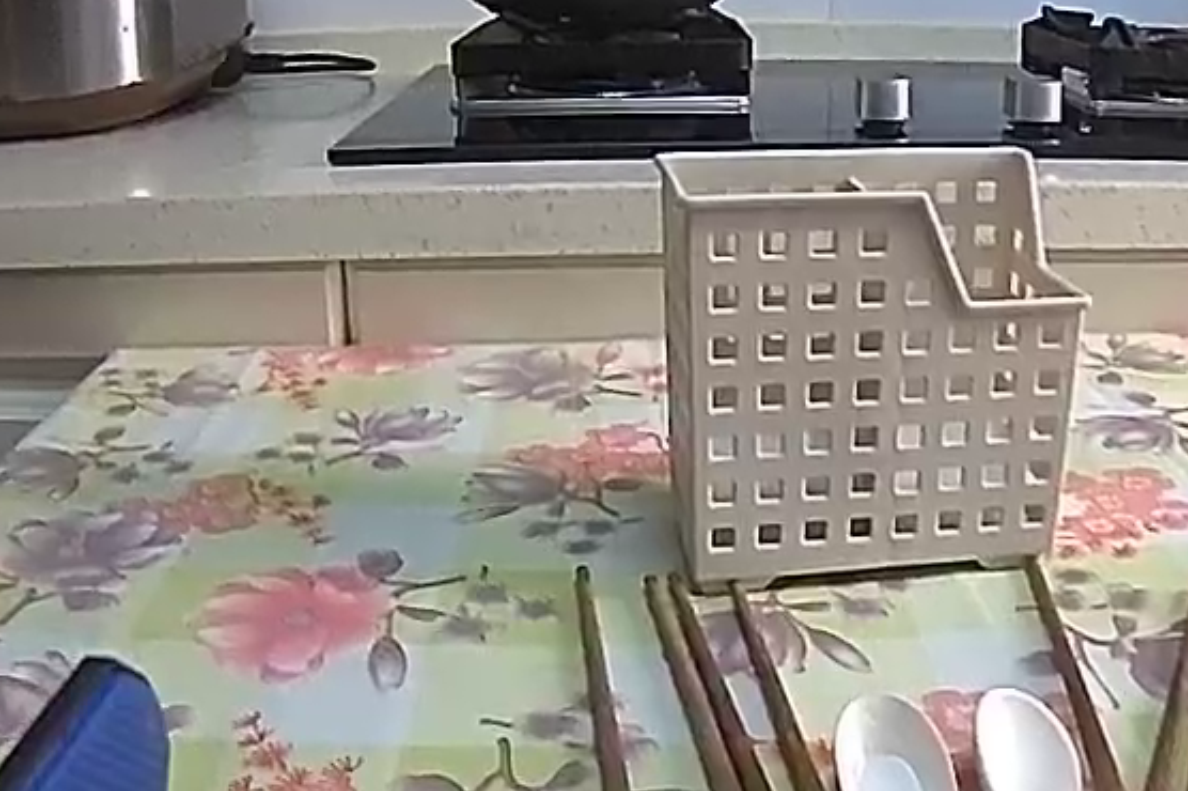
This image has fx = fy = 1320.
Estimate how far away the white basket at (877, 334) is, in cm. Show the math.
Physical span ≈ 14.8 cm
Opposite edges: (669, 369), (1077, 356)
Span in pixels = √((1077 - 669)² + (369 - 356)²) = 408 px
Distance from the camera = focal length × physical span / span in pixels = 1320 × 14.8 / 408 = 47.9 cm
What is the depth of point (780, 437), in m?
0.462
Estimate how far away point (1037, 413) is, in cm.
47.2
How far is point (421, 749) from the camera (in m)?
0.382
